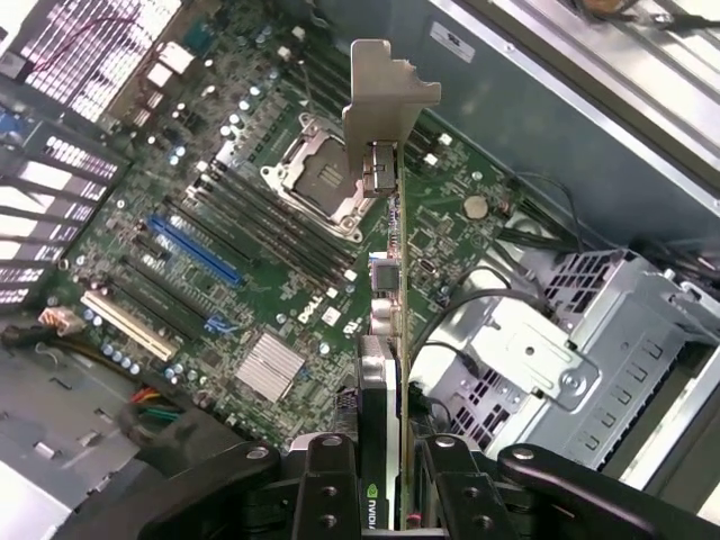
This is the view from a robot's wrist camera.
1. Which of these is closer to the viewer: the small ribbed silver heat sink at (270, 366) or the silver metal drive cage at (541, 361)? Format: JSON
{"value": "silver metal drive cage"}
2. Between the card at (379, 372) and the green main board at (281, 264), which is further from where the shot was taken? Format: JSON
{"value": "green main board"}
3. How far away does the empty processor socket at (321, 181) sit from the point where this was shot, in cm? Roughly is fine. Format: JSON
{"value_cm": 37}
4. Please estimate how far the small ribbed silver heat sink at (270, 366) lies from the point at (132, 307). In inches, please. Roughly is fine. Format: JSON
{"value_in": 5}
